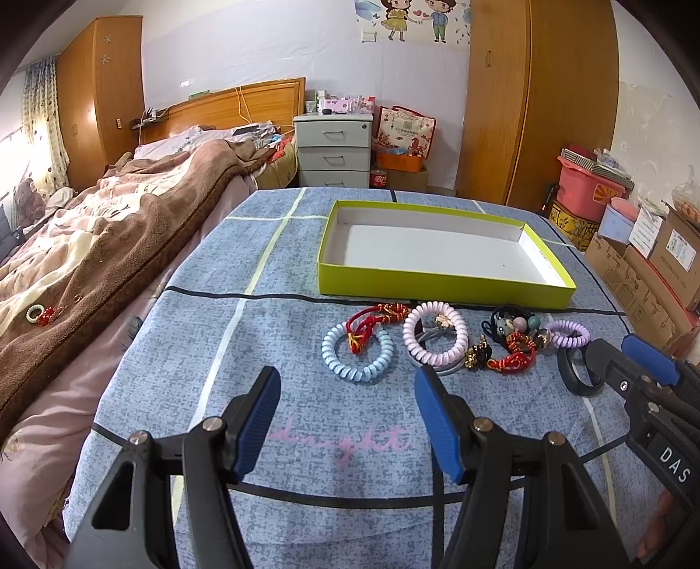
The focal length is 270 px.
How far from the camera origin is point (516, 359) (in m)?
0.178

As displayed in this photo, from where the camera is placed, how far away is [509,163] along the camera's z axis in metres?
0.875

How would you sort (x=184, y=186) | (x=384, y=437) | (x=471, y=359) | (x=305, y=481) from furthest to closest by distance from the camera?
1. (x=184, y=186)
2. (x=471, y=359)
3. (x=384, y=437)
4. (x=305, y=481)

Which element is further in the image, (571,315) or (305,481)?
(571,315)

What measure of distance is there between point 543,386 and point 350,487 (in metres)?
0.169

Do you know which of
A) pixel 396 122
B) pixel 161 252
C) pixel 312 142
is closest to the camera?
pixel 161 252

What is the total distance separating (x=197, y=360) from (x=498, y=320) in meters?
0.255

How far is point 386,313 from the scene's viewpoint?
0.228 meters

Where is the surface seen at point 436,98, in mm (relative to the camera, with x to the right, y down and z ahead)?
(586, -1315, 1309)

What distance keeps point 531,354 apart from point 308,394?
7.39 inches

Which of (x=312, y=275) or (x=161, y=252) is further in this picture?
(x=161, y=252)

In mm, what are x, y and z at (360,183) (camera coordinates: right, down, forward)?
(79, -638, 1357)

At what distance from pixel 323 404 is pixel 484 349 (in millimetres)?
126

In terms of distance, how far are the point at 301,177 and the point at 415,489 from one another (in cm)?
147.4

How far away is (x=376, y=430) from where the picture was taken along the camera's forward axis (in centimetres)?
15.4

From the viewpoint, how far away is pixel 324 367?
0.189 m

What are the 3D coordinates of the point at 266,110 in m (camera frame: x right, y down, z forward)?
(-0.515, -1.238, 1.366)

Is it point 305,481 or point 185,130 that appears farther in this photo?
point 185,130

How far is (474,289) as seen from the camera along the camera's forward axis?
0.226 metres

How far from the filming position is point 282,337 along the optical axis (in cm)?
20.7

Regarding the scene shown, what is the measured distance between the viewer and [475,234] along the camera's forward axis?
1.111 feet

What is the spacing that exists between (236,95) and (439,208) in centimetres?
180.5

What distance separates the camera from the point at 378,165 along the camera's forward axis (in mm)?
1474
